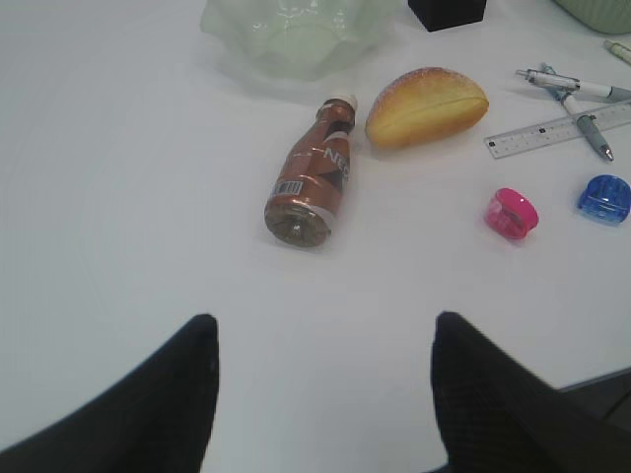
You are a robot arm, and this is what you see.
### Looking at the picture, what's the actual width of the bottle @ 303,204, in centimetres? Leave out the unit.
5.4

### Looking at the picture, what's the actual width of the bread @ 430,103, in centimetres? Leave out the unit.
6.5

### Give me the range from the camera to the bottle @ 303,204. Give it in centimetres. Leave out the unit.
37.1

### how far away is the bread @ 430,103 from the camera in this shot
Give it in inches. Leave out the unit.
17.2

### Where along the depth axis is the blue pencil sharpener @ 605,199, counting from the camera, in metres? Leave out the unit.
0.411

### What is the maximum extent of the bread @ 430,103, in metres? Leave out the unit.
0.108

